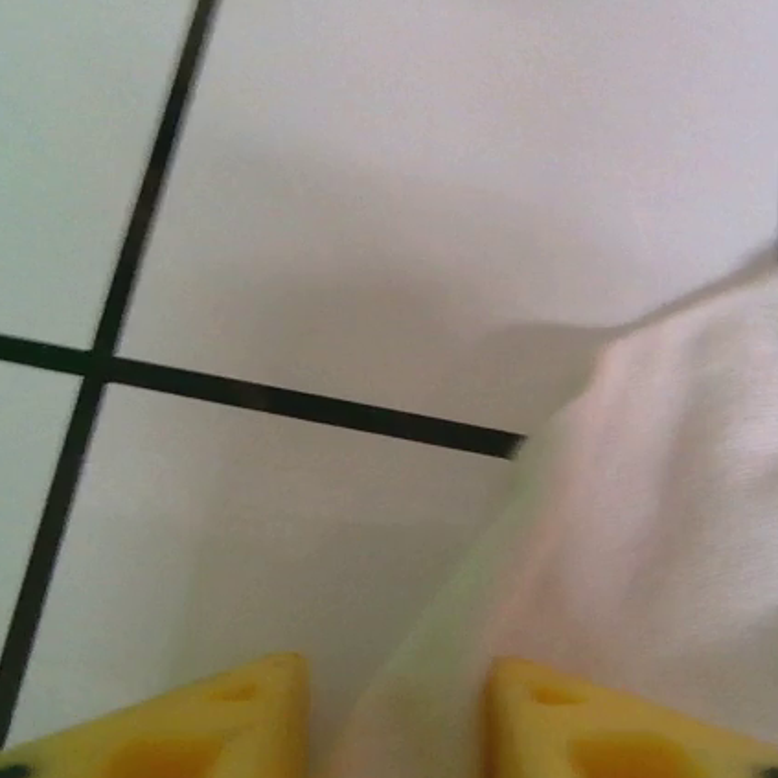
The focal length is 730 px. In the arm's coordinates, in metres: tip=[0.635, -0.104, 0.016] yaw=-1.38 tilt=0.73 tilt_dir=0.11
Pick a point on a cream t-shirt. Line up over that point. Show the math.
Cream t-shirt: pixel (773, 515)
Spot straight below the gripper: (393, 692)
Error right in the image ~ 0.054 m
Error up in the image ~ 0.023 m
Image right, in the arm's axes = (cos(yaw), sin(yaw)) = (cos(-1.38), sin(-1.38)) = (0.190, -0.982)
Image up, in the arm's axes = (-sin(yaw), cos(yaw)) = (0.982, 0.190)
Move = error right * image right + error up * image up = 0.054 * (0.190, -0.982) + 0.023 * (0.982, 0.190) = (0.033, -0.049) m
Goal = tip + move = (0.635, -0.104) + (0.033, -0.049) = (0.668, -0.153) m
Length of the move = sqrt(0.033**2 + (-0.049)**2) = 0.059 m
Lined up before moving (within 0.02 m)? 0.059 >= 0.02, so no
